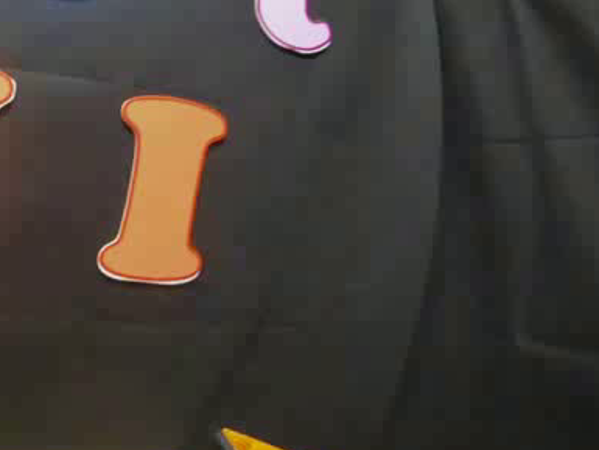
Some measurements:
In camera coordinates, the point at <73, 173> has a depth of six hundred thirty-one millimetres.
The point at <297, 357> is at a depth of eight hundred sixty-seven millimetres.
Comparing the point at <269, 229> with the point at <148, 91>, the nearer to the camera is the point at <148, 91>.
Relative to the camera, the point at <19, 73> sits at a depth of five hundred seventy-three millimetres.
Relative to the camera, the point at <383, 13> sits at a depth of eight hundred eighty-three millimetres.
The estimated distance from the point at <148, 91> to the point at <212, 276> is three hundred thirty-seven millimetres.
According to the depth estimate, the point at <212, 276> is seven hundred seventy-five millimetres from the camera.
